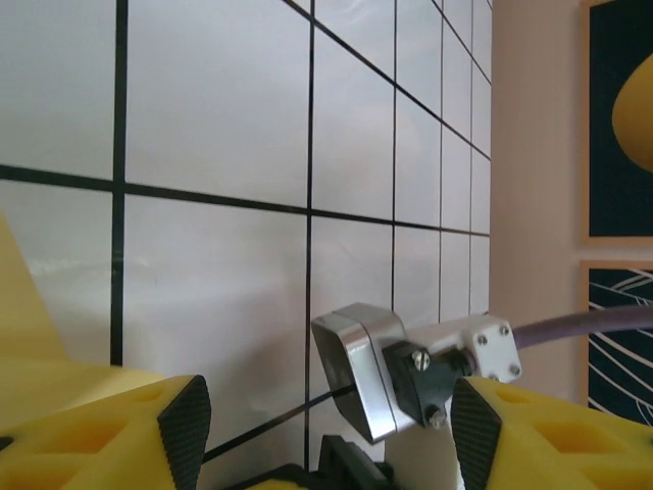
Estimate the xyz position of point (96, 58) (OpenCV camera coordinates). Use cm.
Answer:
(-6.9, -5.7, 12.1)

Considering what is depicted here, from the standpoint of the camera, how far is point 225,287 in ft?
0.537

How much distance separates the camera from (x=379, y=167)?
0.271 meters

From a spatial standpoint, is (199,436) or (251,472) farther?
(251,472)

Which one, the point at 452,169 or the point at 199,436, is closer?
the point at 199,436

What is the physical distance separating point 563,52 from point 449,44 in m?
0.248

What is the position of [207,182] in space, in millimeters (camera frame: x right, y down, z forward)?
(-45, -25, 156)

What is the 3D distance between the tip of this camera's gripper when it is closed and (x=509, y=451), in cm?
4.0

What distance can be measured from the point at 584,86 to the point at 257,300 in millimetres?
554

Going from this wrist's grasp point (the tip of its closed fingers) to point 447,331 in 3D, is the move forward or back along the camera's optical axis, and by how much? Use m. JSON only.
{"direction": "forward", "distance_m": 0.043}

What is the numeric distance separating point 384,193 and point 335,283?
0.084 metres

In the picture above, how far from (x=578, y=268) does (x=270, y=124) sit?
50.1 centimetres

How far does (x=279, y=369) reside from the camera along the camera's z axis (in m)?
0.191

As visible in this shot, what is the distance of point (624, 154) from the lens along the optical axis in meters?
0.498

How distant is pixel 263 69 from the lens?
0.180 metres

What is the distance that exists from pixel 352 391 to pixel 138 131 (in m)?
0.111

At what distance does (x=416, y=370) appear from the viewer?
0.124 meters

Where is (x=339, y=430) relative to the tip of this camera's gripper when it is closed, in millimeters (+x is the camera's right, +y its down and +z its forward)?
(7, 72, 140)

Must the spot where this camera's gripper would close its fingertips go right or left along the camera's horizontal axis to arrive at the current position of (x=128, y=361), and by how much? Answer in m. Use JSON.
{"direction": "left", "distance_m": 0.065}

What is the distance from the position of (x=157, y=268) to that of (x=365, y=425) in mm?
87

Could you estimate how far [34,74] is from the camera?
10.8 cm

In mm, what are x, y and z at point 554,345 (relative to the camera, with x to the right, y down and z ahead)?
(311, 133, 542)

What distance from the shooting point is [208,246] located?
15.7 cm

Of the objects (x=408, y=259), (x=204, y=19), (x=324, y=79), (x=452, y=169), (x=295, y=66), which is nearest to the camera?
(x=204, y=19)

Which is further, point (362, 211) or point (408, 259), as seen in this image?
point (408, 259)

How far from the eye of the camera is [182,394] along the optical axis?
0.261 feet

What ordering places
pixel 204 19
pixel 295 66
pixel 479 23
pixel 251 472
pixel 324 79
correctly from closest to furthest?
1. pixel 204 19
2. pixel 251 472
3. pixel 295 66
4. pixel 324 79
5. pixel 479 23
